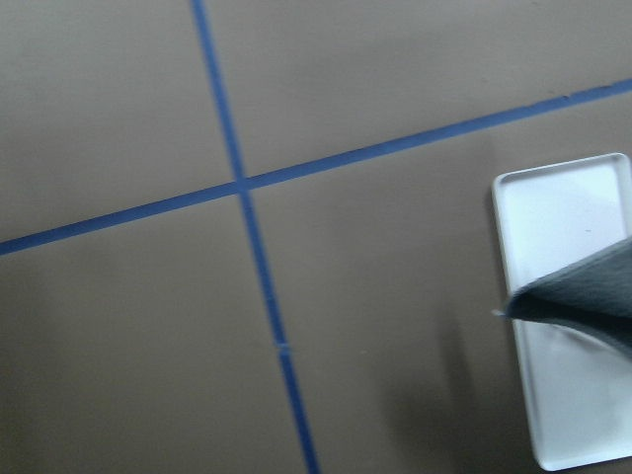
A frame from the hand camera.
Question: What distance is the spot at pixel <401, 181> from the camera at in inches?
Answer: I'd say 14.5 inches.

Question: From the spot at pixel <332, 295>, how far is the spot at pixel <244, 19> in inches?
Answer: About 9.1 inches, straight-line.

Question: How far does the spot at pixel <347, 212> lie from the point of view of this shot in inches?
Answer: Looks like 14.6 inches.

